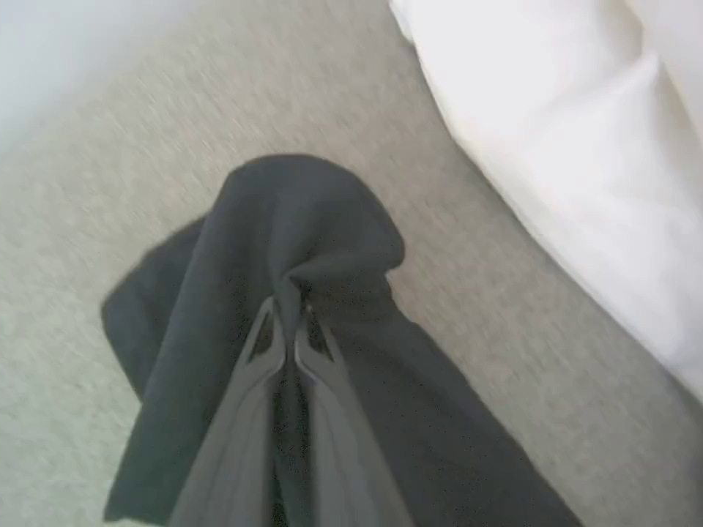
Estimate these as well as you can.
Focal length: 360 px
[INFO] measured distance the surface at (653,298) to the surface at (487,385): 66 mm
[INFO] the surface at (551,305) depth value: 141 mm
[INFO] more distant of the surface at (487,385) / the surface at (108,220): The surface at (108,220)
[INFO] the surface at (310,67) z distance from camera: 184 mm
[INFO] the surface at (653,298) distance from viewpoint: 138 mm
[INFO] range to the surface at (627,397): 132 mm
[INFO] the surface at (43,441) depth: 138 mm
